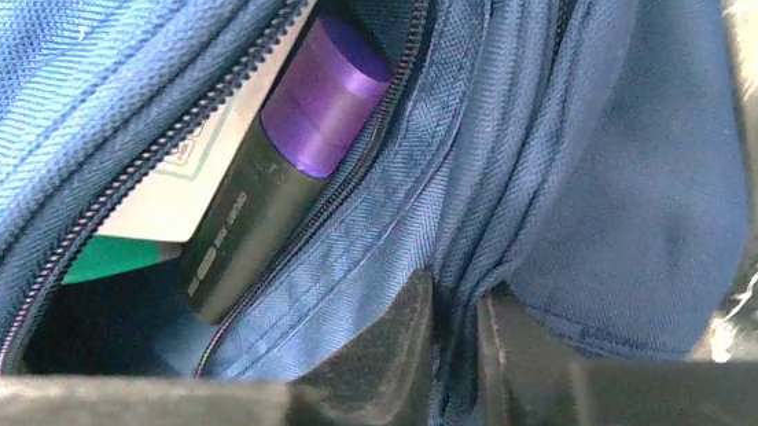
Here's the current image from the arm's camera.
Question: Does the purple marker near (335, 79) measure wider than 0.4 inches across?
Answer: yes

